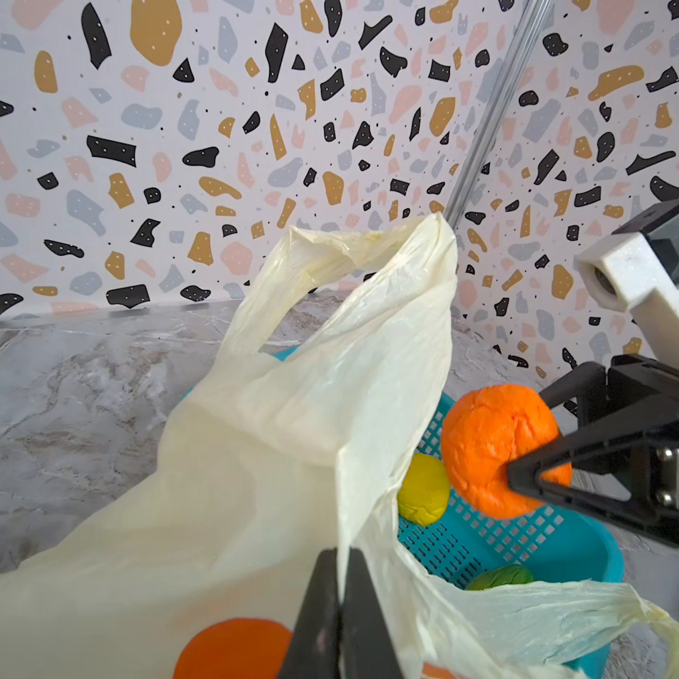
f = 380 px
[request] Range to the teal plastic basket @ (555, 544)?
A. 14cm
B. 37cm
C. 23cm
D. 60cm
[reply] B. 37cm
